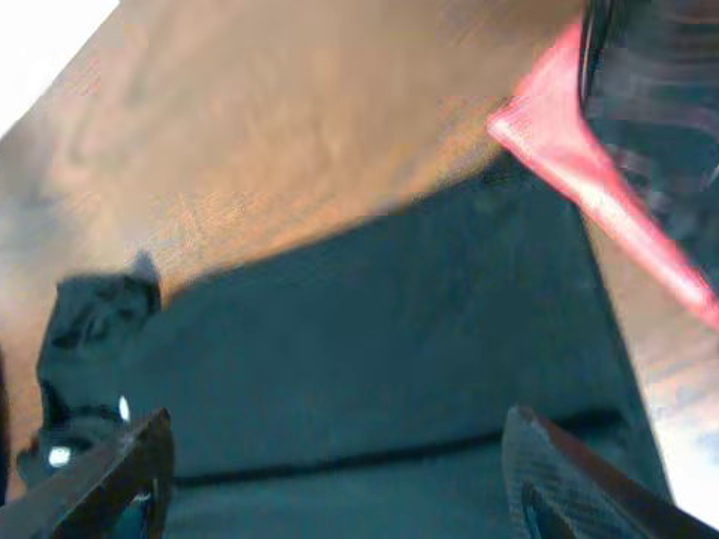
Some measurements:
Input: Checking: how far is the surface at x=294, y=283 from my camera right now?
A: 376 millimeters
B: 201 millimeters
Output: A
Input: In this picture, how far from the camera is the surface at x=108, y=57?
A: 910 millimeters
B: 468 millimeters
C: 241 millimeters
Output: B
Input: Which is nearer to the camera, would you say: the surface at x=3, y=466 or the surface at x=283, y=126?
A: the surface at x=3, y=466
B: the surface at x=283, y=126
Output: B
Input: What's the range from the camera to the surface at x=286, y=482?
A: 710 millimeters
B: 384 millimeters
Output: B
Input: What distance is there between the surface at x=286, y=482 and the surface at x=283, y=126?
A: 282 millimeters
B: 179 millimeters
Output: A
